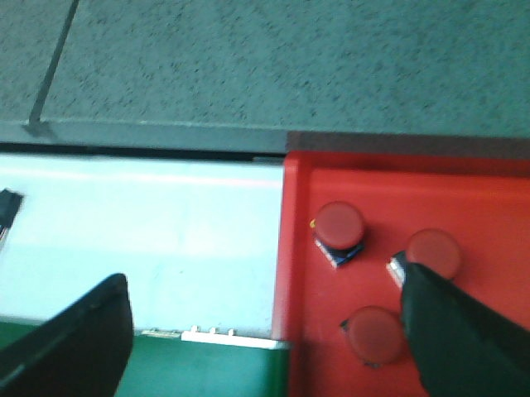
* **the red tray at x=475, y=198 left or right of hand:** Right
* **lateral correction for the red button at x=339, y=222:** Right: 5.4 cm
* **fingertip plane to the red button at x=339, y=222:** 18.0 cm
